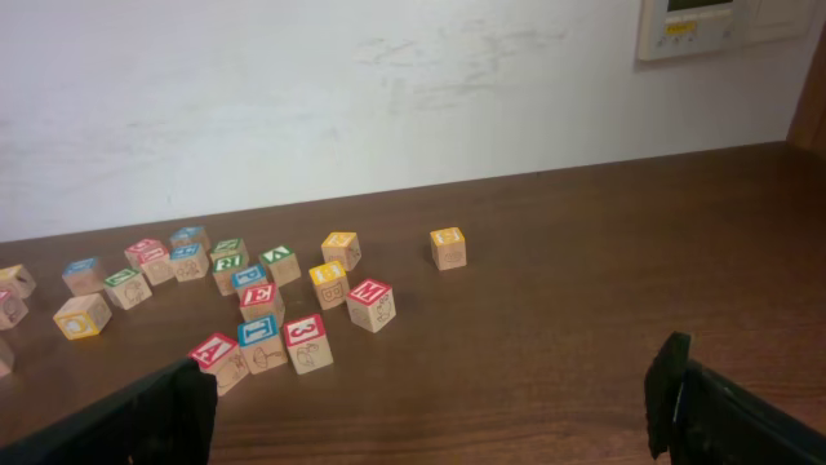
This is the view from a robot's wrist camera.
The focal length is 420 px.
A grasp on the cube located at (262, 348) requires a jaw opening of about 30 millimeters.
